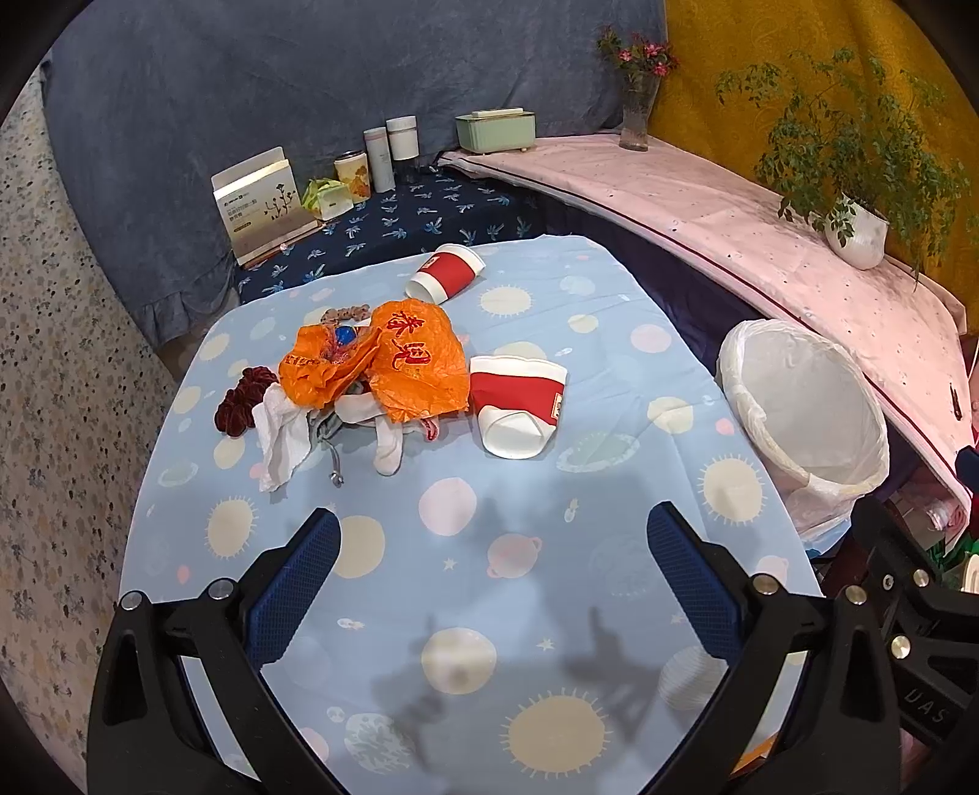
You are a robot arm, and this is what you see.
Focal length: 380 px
In 'from the camera, the dark red scrunchie is on the ___ of the flower vase', which option is incorrect, left or right?
right
Pushing the dark red scrunchie from its left side in the image, would it travel toward the middle or the edge of the photo?
the middle
Would the horizontal pixel coordinate of the centre be smaller than that of the white-lined trash bin at pixel column 807, row 416?
yes
Starting from the centre of the picture, which direction leads away from the white-lined trash bin at pixel column 807, row 416, right or left?
left
For which would a laser rangefinder at the camera measure a longer light flight time: the flower vase or the dark red scrunchie?
the flower vase
